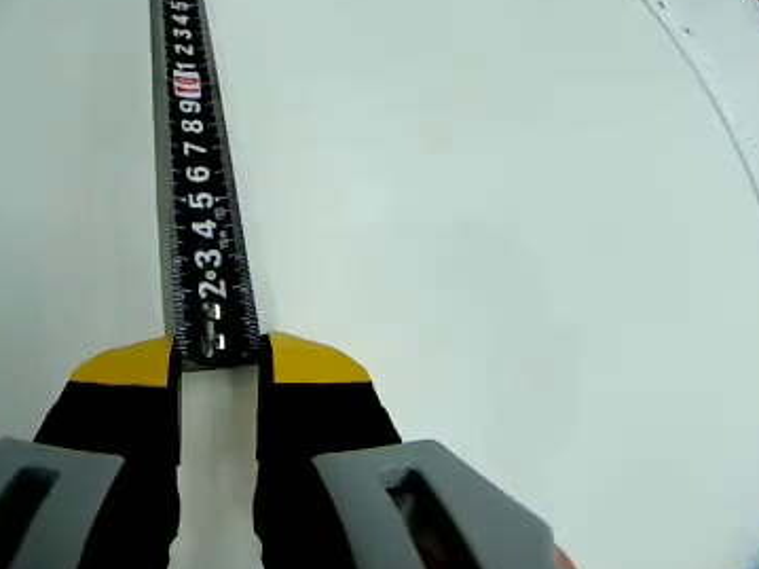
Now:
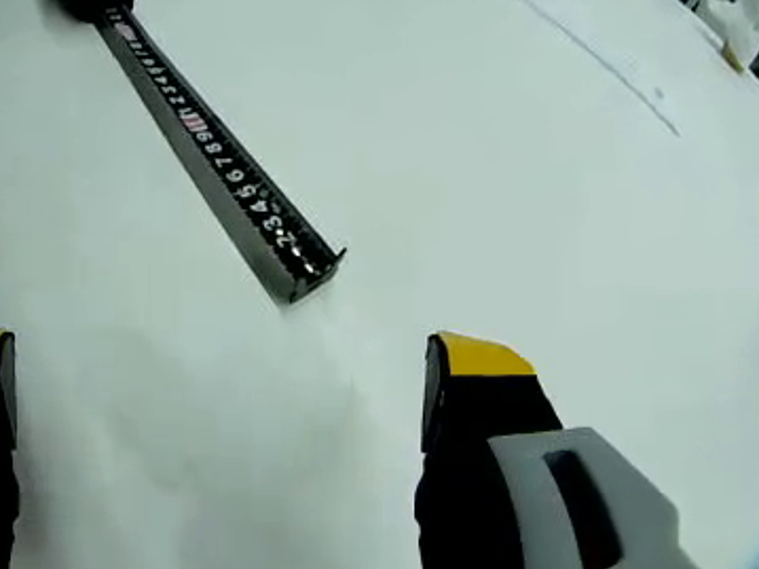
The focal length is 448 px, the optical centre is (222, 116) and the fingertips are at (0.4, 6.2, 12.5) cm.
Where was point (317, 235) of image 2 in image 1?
[251, 302]
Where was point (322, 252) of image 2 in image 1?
[245, 328]
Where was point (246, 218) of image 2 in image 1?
[177, 239]
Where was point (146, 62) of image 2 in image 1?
out of view
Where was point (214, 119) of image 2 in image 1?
[214, 87]
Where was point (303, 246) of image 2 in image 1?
[229, 309]
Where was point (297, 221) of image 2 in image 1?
[239, 270]
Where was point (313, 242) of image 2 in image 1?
[243, 309]
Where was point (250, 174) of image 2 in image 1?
[218, 179]
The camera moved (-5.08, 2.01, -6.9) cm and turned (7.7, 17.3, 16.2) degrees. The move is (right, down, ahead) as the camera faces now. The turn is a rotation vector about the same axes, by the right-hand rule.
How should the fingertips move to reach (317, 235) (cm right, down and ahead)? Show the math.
Match in image 1: (251, 302)
Lens distortion: small
Without the rotation = (251, 302) rotated by (-7.7, -17.3, -16.2) degrees = (177, 381)
Shift in y = 381 - 235 = 146 px
Pixels from centre = 381 - 116 = 265 px
Depth = (focal length * move down - pixels from centre * move ahead) / shift = (448 * 2.01 - 265 * (-6.9)) / 146 = (900.48 - (-1828.5)) / 146 = 2728.98 / 146 = 18.7 cm
Right of the camera ~ 4.1 cm
Down from the camera ~ 5.2 cm
Offset = (right, down, depth) - fingertips = (4.1, 5.2, 18.7) - (0.4, 6.2, 12.5) = (3.7, -1.0, 6.2) cm
Would closing now pinch that exact spot? no
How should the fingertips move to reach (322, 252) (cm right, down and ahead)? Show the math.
Match in image 1: (245, 328)
Lens distortion: large, but it mostly cancels out here
Without the rotation = (245, 328) rotated by (-7.7, -17.3, -16.2) degrees = (179, 413)
Shift in y = 413 - 252 = 161 px
Pixels from centre = 413 - 116 = 297 px
Depth = (focal length * move down - pixels from centre * move ahead) / shift = (448 * 2.01 - 297 * (-6.9)) / 161 = (900.48 - (-2049.3)) / 161 = 2949.78 / 161 = 18.3 cm
Right of the camera ~ 4.3 cm
Down from the camera ~ 5.9 cm
Offset = (right, down, depth) - fingertips = (4.3, 5.9, 18.3) - (0.4, 6.2, 12.5) = (3.9, -0.3, 5.8) cm
Would closing now pinch that exact spot? no
